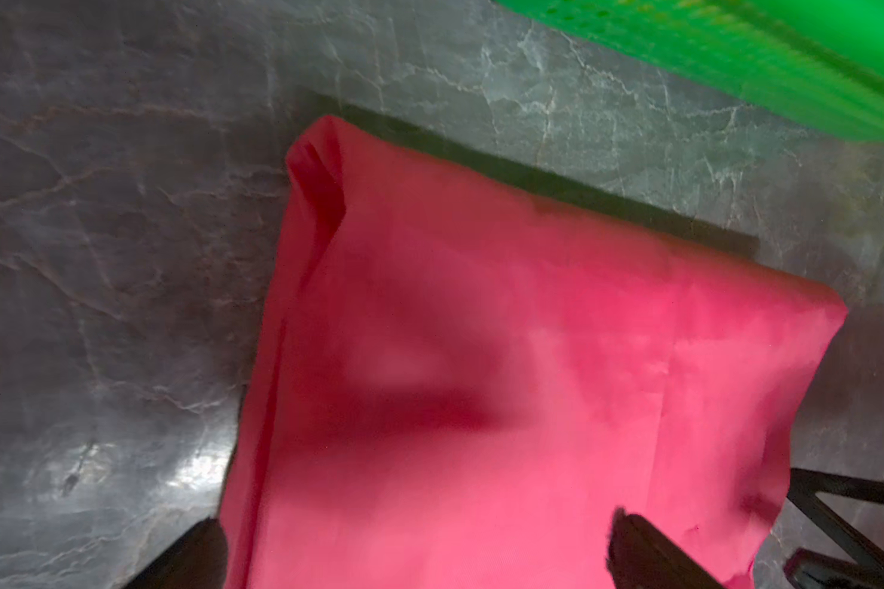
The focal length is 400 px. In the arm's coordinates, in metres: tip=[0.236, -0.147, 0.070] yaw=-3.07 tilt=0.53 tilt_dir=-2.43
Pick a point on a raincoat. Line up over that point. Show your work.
Raincoat: at (469, 387)
Going straight down, the gripper lands at: (383, 480)
Offset right in the picture ≈ 0.027 m
Offset up in the picture ≈ 0.023 m
Picture right, in the arm's axes = (cos(yaw), sin(yaw)) = (cos(-3.07), sin(-3.07)) = (-0.997, -0.072)
Picture up, in the arm's axes = (-sin(yaw), cos(yaw)) = (0.072, -0.997)
Move = offset right × picture right + offset up × picture up = 0.027 × (-0.997, -0.072) + 0.023 × (0.072, -0.997) = (-0.025, -0.025) m
New position = tip + move = (0.236, -0.147) + (-0.025, -0.025) = (0.211, -0.172) m
Length of the move = √((-0.025)² + (-0.025)²) = 0.035 m
Already lined up (within 0.02 m)? 0.035 ≥ 0.02, so no
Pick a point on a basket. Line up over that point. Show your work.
Basket: at (720, 35)
Going straight down, the gripper lands at: (383, 480)
Offset right in the picture ≈ 0.106 m
Offset up in the picture ≈ 0.124 m
Picture right, in the arm's axes = (cos(yaw), sin(yaw)) = (cos(-3.07), sin(-3.07)) = (-0.997, -0.072)
Picture up, in the arm's axes = (-sin(yaw), cos(yaw)) = (0.072, -0.997)
Move = offset right × picture right + offset up × picture up = 0.106 × (-0.997, -0.072) + 0.124 × (0.072, -0.997) = (-0.097, -0.131) m
New position = tip + move = (0.236, -0.147) + (-0.097, -0.131) = (0.139, -0.278) m
Length of the move = √((-0.097)² + (-0.131)²) = 0.163 m
Already lined up (within 0.02 m)? 0.163 ≥ 0.02, so no
